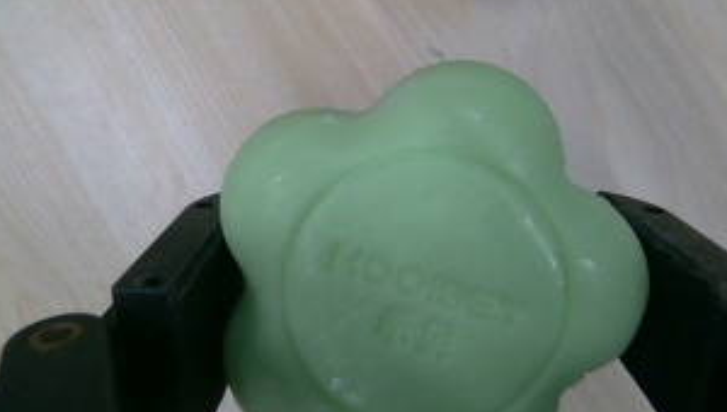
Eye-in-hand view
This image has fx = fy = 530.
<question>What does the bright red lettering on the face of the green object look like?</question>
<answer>The lettering isn't red; it is moulded into the surface in the same green as the object.</answer>
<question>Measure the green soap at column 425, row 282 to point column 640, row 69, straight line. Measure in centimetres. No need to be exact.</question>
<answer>13</answer>
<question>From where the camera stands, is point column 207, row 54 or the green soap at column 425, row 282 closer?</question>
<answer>green soap at column 425, row 282</answer>
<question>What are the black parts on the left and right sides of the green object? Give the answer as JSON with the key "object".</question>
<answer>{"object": "gripper jaws"}</answer>
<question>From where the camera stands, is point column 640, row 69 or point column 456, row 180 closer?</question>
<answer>point column 456, row 180</answer>
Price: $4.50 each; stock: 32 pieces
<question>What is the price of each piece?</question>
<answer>Each piece costs $4.50.</answer>
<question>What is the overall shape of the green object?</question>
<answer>It is shaped like a flower with rounded lobes.</answer>
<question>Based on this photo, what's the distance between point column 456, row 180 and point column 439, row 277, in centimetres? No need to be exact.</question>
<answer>1</answer>
